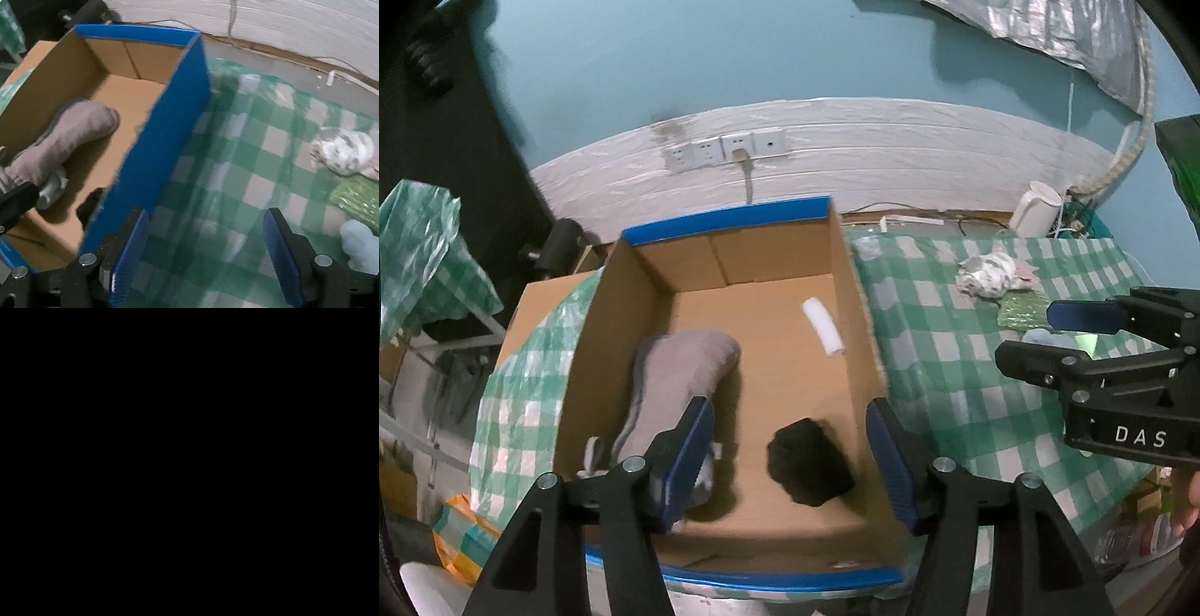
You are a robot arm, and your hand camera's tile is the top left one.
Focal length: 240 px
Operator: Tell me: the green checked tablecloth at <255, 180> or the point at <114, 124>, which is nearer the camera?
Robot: The green checked tablecloth at <255, 180>.
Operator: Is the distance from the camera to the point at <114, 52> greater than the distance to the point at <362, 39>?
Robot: No.
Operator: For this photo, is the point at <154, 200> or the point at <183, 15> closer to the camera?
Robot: The point at <154, 200>.
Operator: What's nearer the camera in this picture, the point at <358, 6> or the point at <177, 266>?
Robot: The point at <177, 266>.
